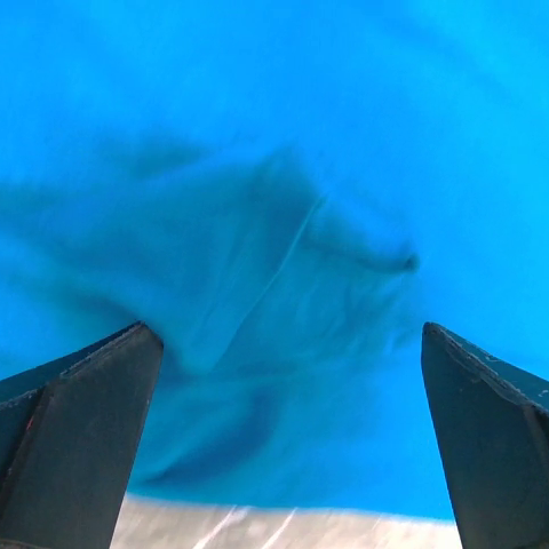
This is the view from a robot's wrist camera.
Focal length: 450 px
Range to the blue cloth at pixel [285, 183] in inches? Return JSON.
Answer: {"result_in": 7.1}
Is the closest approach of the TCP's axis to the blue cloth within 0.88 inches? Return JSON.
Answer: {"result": true}
